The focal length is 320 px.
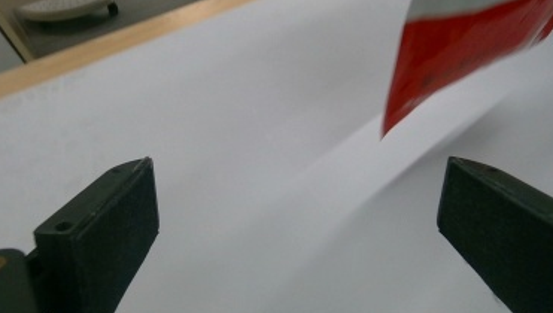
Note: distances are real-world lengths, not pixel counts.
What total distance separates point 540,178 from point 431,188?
0.261 feet

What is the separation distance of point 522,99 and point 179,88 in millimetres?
311

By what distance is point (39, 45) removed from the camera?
1.471m

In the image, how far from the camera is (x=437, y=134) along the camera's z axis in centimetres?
26.6

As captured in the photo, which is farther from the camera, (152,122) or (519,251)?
(152,122)

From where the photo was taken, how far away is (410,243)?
0.209 metres

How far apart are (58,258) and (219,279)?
146 millimetres

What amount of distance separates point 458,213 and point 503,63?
0.310 meters

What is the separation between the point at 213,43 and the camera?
1.177ft

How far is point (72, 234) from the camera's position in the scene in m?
0.059

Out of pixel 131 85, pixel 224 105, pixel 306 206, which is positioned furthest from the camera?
pixel 131 85

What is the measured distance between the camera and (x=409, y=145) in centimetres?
26.0

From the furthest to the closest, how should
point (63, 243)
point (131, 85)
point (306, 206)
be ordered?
point (131, 85), point (306, 206), point (63, 243)

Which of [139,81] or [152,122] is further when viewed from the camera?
[139,81]

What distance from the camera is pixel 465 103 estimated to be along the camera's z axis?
0.289m

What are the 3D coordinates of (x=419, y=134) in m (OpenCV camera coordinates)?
(0.116, -0.018, 0.267)

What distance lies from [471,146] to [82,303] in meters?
0.276

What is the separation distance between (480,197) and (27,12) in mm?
1955

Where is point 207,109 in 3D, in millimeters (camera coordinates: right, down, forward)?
(-62, -43, 290)

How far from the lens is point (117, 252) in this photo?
0.238ft

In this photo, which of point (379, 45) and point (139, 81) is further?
point (379, 45)

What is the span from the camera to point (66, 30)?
1.546 meters

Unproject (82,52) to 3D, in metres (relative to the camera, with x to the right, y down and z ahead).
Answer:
(-0.240, -0.128, 0.387)
